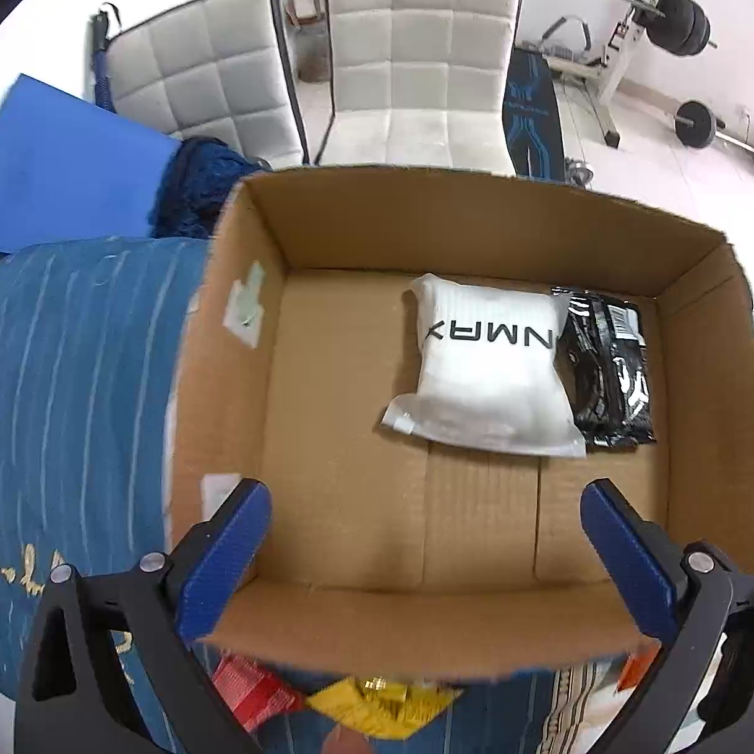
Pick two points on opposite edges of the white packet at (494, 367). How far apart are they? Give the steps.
True size ≈ 10.7 cm
Edges: (481, 450), (508, 290)
Size in pixels = √((508 − 481)² + (450 − 290)²) = 162 px
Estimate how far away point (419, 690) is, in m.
0.210
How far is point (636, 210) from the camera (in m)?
0.196
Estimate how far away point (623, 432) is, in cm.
23.3
